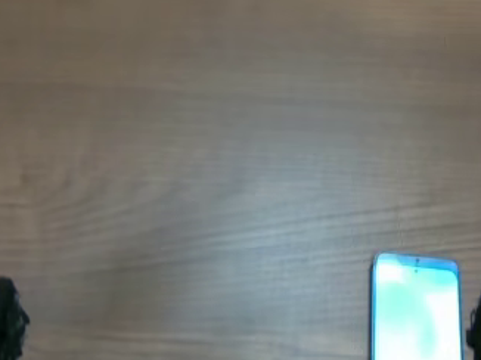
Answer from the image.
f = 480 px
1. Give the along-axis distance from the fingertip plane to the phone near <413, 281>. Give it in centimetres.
23.8cm
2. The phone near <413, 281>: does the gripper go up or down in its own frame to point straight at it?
down
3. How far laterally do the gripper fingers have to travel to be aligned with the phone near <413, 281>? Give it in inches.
5.2in right
